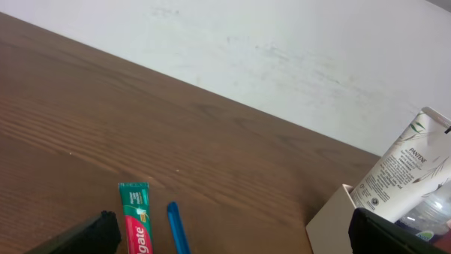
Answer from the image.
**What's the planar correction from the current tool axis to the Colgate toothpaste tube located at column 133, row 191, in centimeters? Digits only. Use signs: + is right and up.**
-11.0, -11.0

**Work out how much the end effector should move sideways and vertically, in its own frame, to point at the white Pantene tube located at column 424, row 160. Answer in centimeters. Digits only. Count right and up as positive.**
19.7, -5.6

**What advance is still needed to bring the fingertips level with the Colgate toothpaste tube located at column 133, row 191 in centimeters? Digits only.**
15.5

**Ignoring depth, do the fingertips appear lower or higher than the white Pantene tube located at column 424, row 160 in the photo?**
lower

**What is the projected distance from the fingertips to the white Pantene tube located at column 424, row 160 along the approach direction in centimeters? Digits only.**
13.6

